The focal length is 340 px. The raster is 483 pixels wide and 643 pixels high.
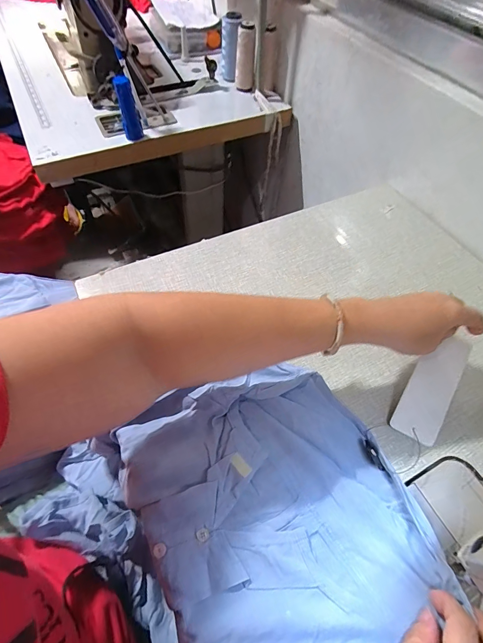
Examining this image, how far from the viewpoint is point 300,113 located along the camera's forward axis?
733 mm

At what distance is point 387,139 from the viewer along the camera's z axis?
1.846 feet

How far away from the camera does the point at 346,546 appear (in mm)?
290

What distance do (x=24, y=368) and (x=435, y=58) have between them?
67.8 centimetres

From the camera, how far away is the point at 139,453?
0.320m

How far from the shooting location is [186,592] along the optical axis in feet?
0.867

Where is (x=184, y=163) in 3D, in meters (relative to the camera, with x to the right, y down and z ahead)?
(-0.144, -0.402, 0.850)

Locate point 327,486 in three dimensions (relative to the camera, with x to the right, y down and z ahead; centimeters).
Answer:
(8.0, 15.4, 31.3)

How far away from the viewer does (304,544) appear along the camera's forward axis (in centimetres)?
28.7

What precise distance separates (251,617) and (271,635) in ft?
0.061

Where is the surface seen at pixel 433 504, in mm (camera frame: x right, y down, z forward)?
(180, 172, 314)

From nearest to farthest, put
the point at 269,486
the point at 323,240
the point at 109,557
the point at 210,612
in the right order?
the point at 210,612 < the point at 269,486 < the point at 109,557 < the point at 323,240

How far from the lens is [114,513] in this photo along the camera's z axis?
0.425m

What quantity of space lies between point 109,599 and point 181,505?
0.182 meters

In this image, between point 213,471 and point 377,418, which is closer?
point 213,471

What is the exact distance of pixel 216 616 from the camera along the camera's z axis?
0.255 meters

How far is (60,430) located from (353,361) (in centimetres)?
30.5

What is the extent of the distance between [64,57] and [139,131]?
39.4cm

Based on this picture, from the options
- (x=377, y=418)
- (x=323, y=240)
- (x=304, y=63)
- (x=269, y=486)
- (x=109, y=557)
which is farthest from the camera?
(x=304, y=63)

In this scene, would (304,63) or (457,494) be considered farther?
(304,63)

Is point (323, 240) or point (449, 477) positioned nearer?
point (449, 477)

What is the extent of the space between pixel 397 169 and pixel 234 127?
0.343 meters

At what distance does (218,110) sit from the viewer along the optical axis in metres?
0.760
